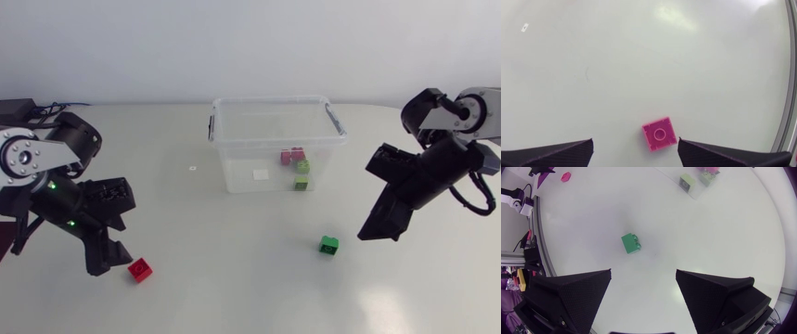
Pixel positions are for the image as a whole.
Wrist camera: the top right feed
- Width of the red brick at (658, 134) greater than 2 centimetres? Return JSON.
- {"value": true}
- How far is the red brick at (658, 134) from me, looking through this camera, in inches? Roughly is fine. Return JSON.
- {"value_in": 6}
